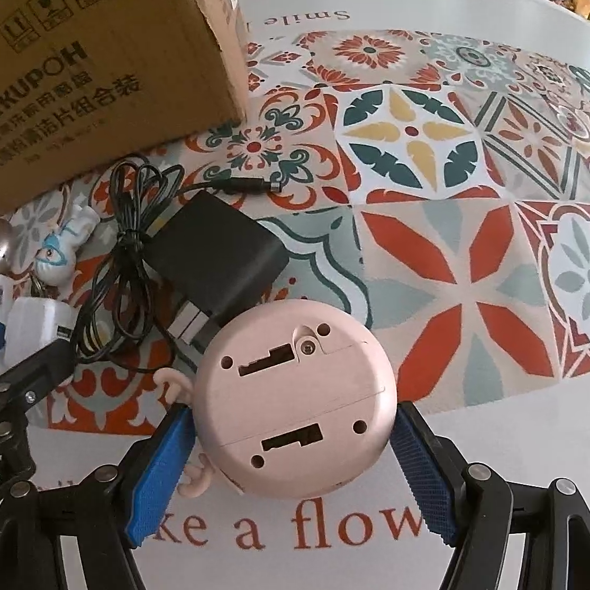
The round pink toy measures 6.7 cm across.
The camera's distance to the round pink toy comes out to 9.9 cm.
